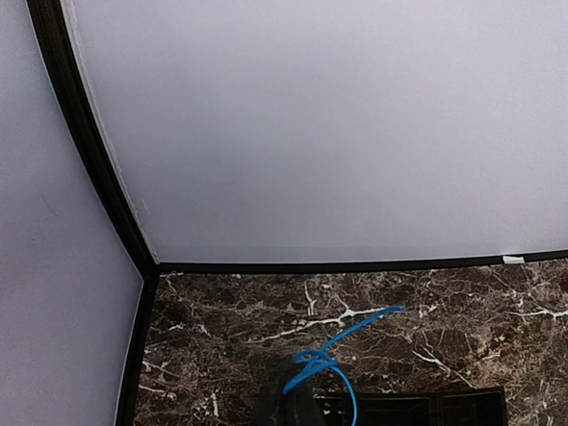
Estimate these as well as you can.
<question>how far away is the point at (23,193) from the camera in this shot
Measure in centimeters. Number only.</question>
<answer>29.3</answer>
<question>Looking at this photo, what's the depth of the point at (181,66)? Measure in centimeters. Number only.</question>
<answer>36.1</answer>
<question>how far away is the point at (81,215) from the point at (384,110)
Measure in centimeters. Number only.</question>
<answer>45.4</answer>
